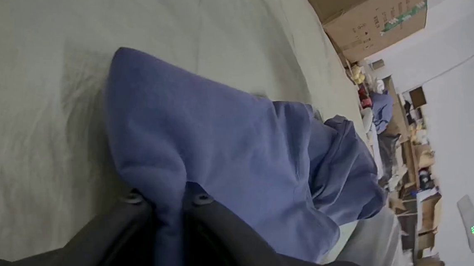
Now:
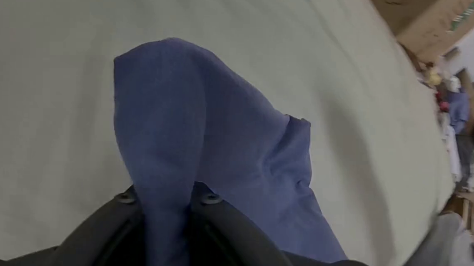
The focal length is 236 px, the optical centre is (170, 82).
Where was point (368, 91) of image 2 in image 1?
[293, 50]
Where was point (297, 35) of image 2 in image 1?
out of view
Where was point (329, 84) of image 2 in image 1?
[243, 16]
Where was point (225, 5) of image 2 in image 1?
out of view
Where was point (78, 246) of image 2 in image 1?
on the gripper
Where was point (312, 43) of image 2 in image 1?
out of view
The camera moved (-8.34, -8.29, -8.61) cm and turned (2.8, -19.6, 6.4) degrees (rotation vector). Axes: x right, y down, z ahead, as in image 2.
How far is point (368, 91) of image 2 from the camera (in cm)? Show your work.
In image 1: (293, 50)
Lens distortion: too large to triangulate
Estimated depth ≈ 34.7 cm
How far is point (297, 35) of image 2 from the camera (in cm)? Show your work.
In image 1: out of view, so can't triangulate
Estimated depth ≈ 33.9 cm
